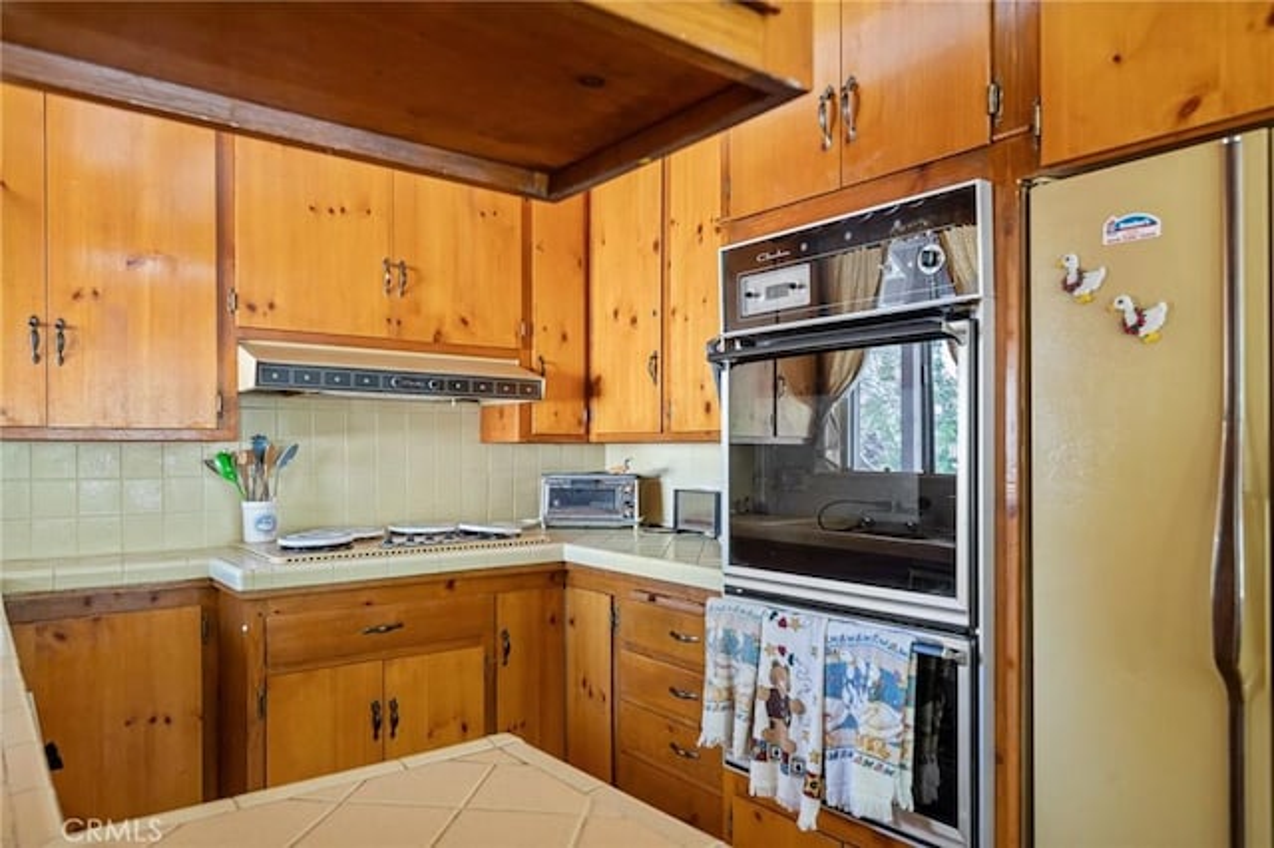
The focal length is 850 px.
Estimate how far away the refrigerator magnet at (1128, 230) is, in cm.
137.6
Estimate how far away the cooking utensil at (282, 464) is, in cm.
276.6
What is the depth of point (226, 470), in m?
2.66
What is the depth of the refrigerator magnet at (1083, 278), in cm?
144.4
